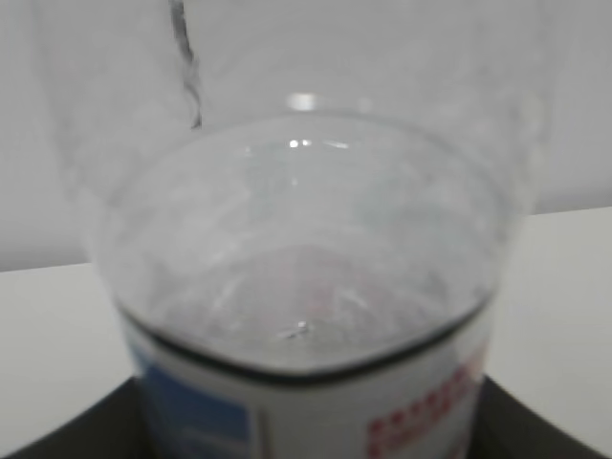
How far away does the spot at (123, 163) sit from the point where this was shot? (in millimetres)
around 321 millimetres
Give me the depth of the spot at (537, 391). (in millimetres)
around 229 millimetres
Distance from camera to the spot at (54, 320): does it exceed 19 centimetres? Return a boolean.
true
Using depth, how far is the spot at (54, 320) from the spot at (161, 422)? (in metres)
around 0.256 metres
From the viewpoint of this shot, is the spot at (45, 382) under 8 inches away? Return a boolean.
false
